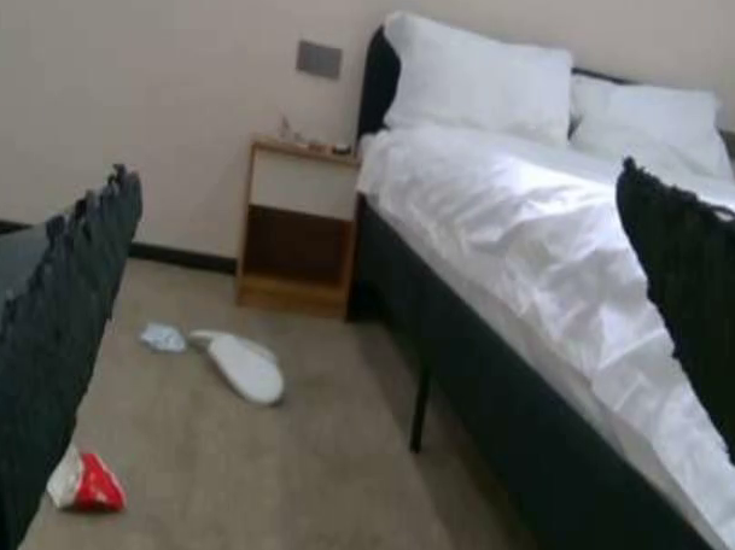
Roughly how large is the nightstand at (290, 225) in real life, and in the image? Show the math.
Actual span ≈ 39.9 cm
Edge pixels: (244, 220), (355, 232)
Apparent span = sqrt((355 - 244)^2 + (232 - 220)^2) = 112 px
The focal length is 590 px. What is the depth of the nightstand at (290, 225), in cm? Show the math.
Distance from the camera = focal length * actual span / apparent span = 590 * 39.9 / 112 = 210.2 cm
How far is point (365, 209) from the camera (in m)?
2.090
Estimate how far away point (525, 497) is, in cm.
89.7
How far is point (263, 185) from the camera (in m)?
1.988
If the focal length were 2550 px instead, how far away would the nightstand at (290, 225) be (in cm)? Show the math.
Distance from the camera = focal length * actual span / apparent span = 2550 * 39.9 / 112 = 908.4 cm
